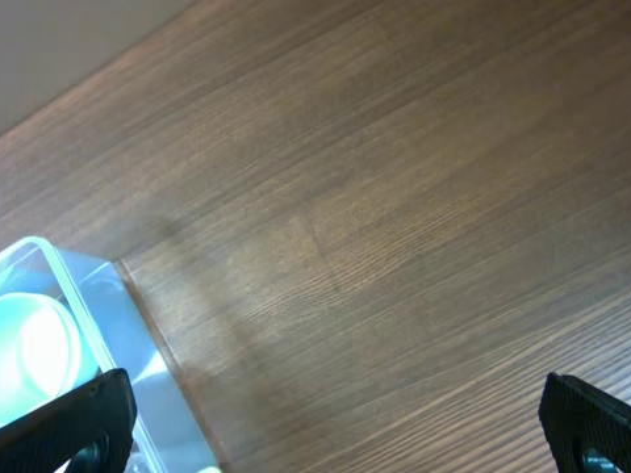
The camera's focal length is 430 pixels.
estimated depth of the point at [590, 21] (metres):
0.396
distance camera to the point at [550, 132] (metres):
0.389
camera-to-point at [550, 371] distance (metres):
0.357
